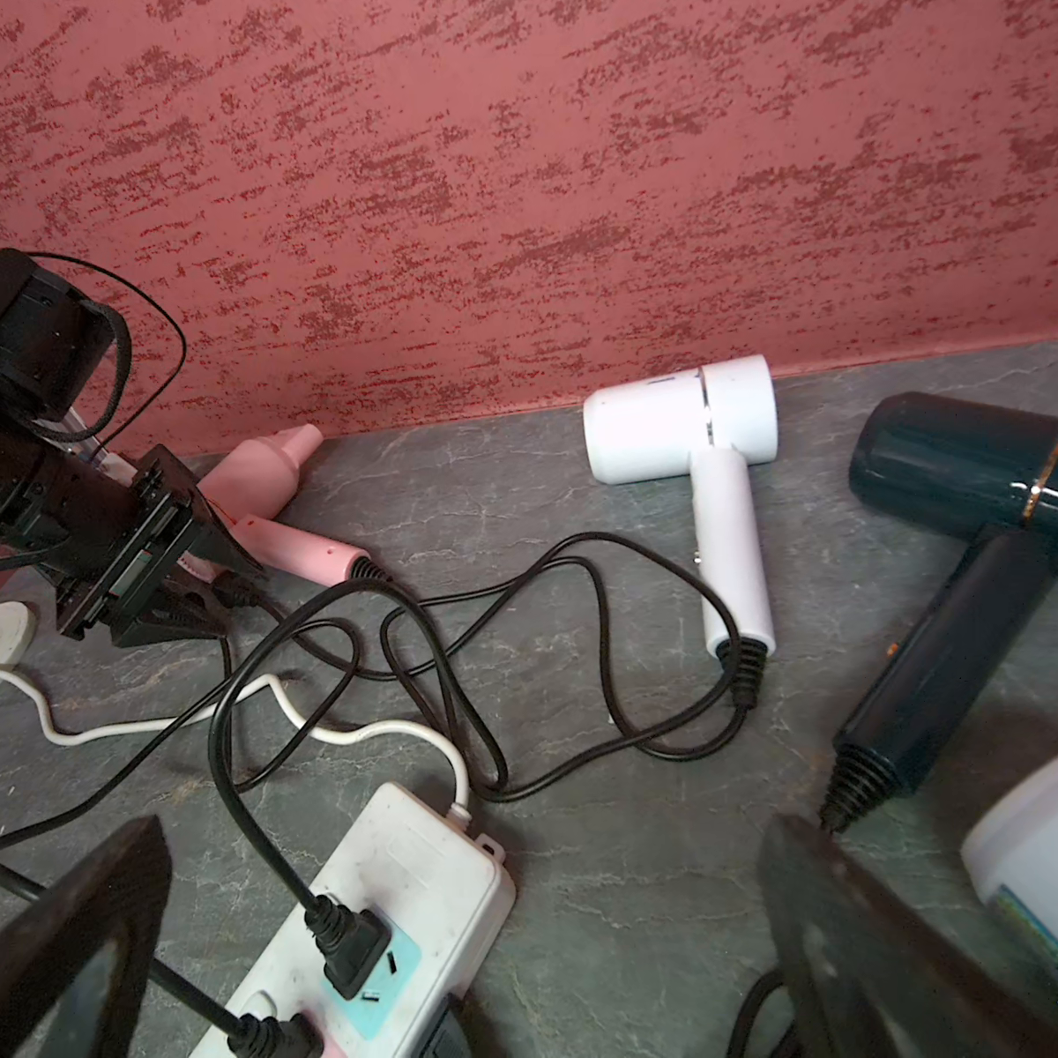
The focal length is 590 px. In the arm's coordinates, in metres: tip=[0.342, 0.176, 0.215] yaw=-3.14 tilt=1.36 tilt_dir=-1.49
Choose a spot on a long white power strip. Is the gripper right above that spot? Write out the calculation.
Long white power strip: at (414, 869)
Spot straight below the gripper: below the picture
Error right in the picture ≈ -0.085 m
Error up in the picture ≈ 0.071 m
Picture right, in the arm's axes = (cos(yaw), sin(yaw)) = (cos(-3.14), sin(-3.14)) = (-1.000, -0.002)
Picture up, in the arm's axes = (-sin(yaw), cos(yaw)) = (0.002, -1.000)
Move = error right × picture right + error up × picture up = -0.085 × (-1.000, -0.002) + 0.071 × (0.002, -1.000) = (0.085, -0.071) m
New position = tip + move = (0.342, 0.176) + (0.085, -0.071) = (0.427, 0.105) m
Length of the move = √(0.085² + (-0.071)²) = 0.111 m
Lined up (within 0.02 m)? 0.111 ≥ 0.02, so no
